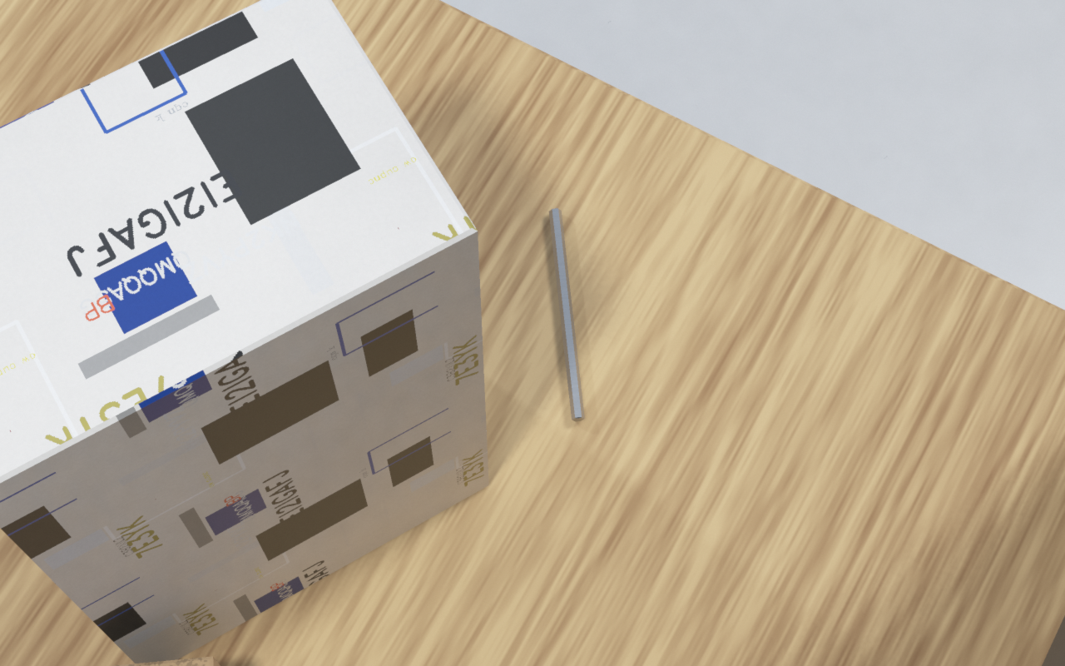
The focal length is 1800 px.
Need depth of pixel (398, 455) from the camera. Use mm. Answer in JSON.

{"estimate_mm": 424}

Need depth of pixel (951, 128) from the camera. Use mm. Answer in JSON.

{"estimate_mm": 1591}

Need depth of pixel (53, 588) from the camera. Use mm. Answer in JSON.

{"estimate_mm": 477}

